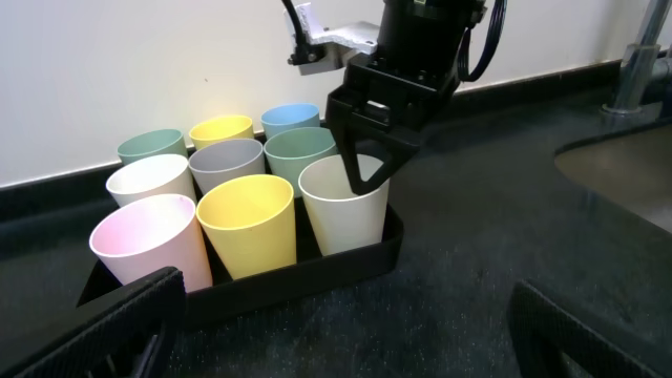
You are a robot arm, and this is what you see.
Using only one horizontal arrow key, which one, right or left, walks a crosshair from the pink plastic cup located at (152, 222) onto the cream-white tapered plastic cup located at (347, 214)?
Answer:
Right
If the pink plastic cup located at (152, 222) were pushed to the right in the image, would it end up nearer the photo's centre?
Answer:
Yes
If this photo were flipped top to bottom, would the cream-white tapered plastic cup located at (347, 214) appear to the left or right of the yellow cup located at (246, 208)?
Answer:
Right
